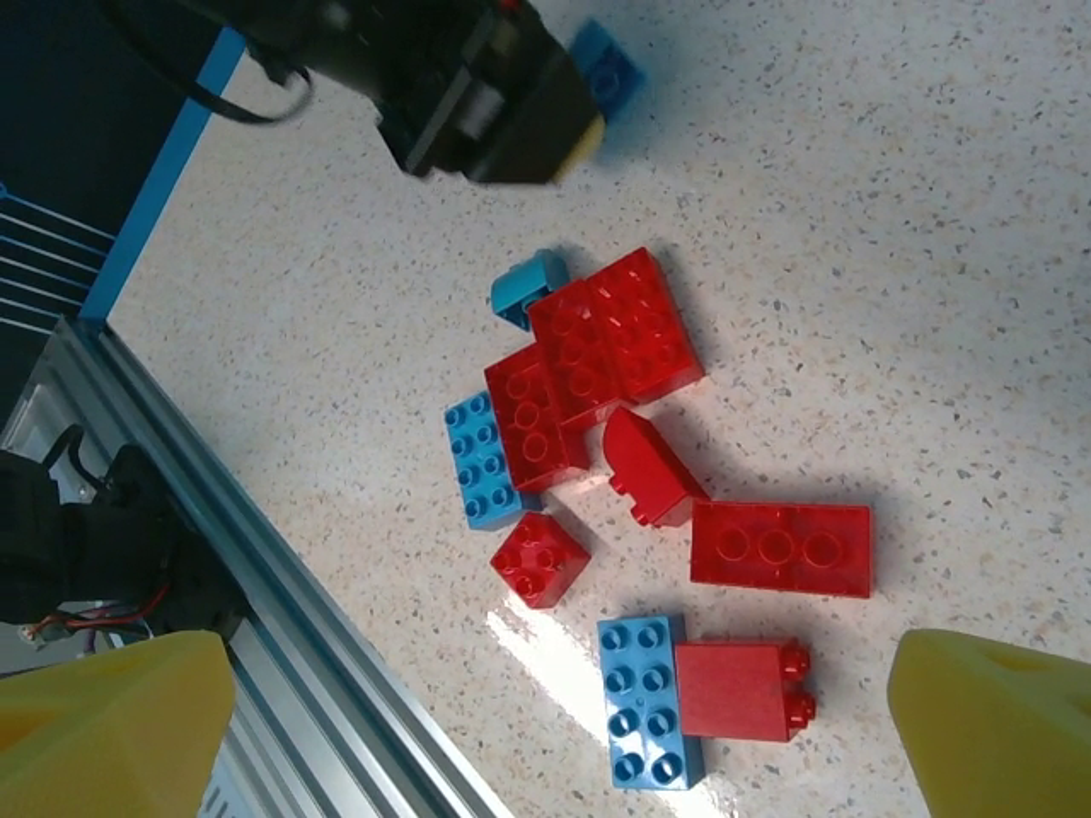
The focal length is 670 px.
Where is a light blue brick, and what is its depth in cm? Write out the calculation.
Location: (539, 276)
Edge pixels: (501, 316), (555, 254)
Apparent span = sqrt((555 - 501)**2 + (316 - 254)**2) = 82 px
Physical span ~ 4.0 cm
Distance = focal length * physical span / apparent span = 670 * 4.0 / 82 = 32.7 cm
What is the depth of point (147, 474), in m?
0.490
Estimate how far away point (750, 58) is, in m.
0.315
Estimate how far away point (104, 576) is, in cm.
41.0
